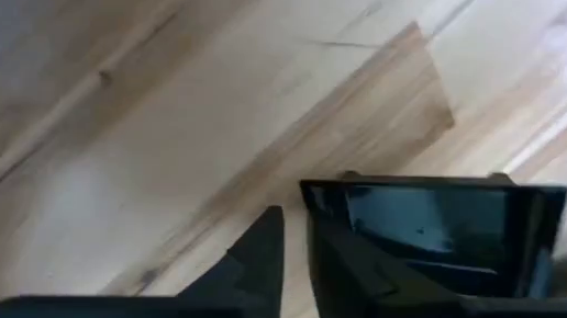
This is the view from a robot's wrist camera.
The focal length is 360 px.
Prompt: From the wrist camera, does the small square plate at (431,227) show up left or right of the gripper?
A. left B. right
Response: B.

